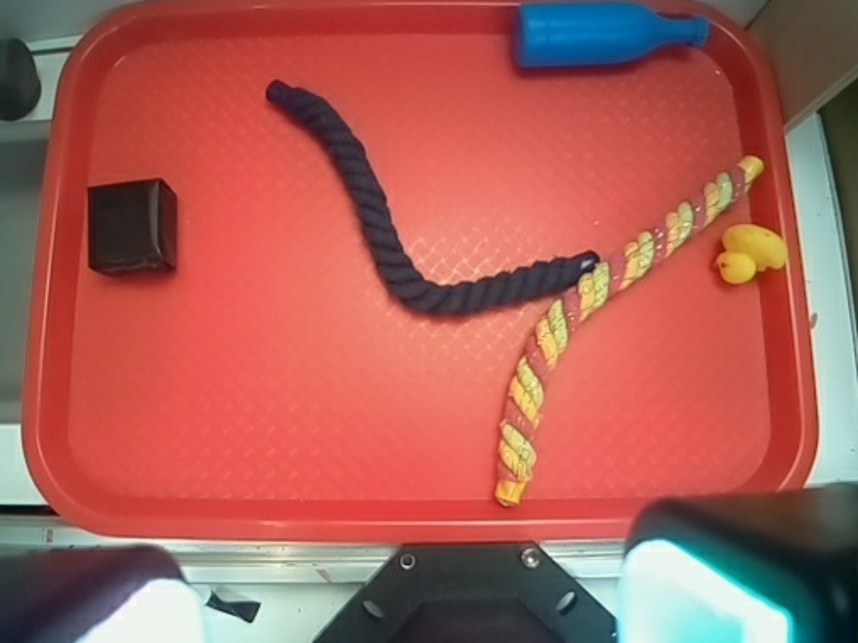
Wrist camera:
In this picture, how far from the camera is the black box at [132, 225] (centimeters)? 27.6 centimeters from the camera.
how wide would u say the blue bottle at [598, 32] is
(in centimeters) That'd be about 3.3 centimeters.
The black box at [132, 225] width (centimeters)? 4.3 centimeters or so.
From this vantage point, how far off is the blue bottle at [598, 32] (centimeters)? I'd say 29.2 centimeters.
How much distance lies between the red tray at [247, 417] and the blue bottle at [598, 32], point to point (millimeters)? approx 278 millimeters
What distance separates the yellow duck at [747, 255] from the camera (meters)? About 0.285 meters from the camera.
